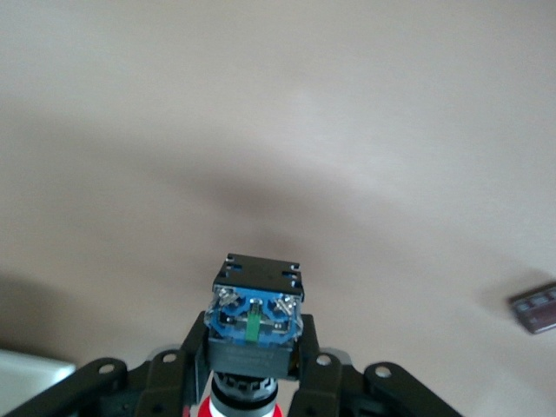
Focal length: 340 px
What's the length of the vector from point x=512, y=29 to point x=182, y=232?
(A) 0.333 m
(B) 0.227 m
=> A
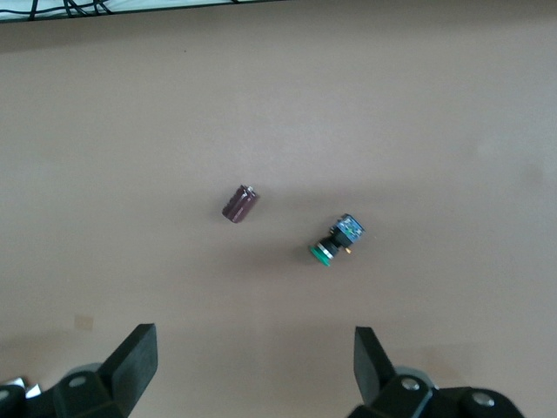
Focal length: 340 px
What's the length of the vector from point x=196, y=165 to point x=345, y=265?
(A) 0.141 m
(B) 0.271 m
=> B
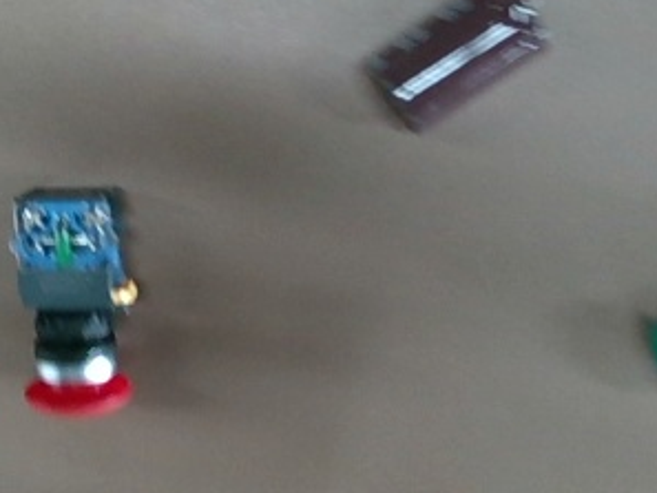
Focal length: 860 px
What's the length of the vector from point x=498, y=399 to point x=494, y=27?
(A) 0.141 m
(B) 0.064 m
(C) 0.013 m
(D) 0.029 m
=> A
